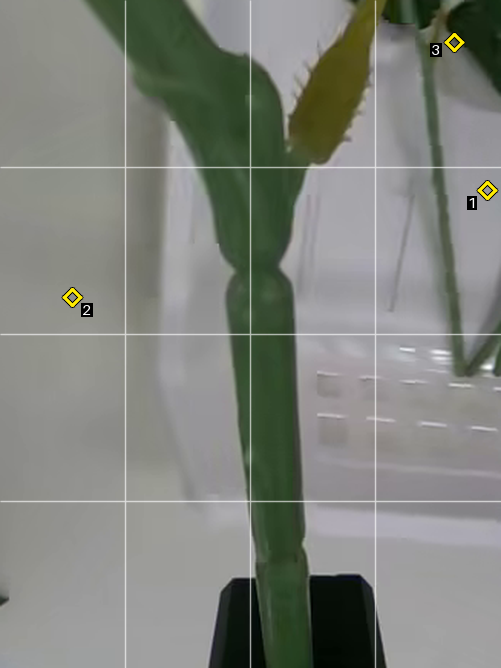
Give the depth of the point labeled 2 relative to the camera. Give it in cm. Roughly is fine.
Maybe 33 centimetres.
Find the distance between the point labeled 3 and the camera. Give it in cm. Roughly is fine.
It's roughly 27 centimetres from the lens.
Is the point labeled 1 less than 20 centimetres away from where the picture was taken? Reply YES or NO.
NO
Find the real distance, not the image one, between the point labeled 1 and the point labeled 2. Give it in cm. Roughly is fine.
23 centimetres
